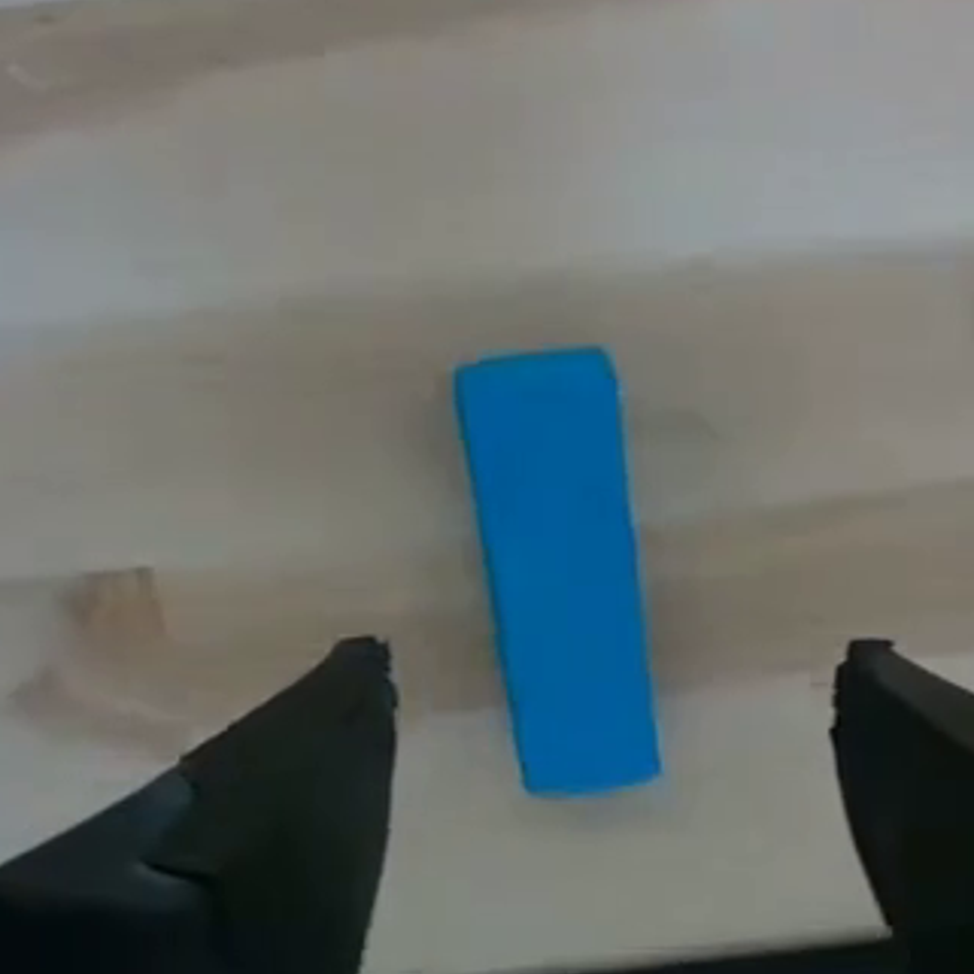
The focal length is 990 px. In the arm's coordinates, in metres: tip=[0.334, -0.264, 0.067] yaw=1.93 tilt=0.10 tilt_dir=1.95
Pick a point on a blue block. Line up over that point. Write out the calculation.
Blue block: at (535, 395)
Spot straight below the gripper: (557, 512)
Offset right in the picture ≈ -0.003 m
Offset up in the picture ≈ 0.019 m
Picture right, in the arm's axes = (cos(yaw), sin(yaw)) = (cos(1.93), sin(1.93)) = (-0.352, 0.936)
Picture up, in the arm's axes = (-sin(yaw), cos(yaw)) = (-0.936, -0.352)
Move = offset right × picture right + offset up × picture up = -0.003 × (-0.352, 0.936) + 0.019 × (-0.936, -0.352) = (-0.017, -0.009) m
New position = tip + move = (0.334, -0.264) + (-0.017, -0.009) = (0.317, -0.273) m
Distance to move = √((-0.017)² + (-0.009)²) = 0.019 m
Lined up before moving (within 0.02 m)? 0.019 < 0.02, so yes
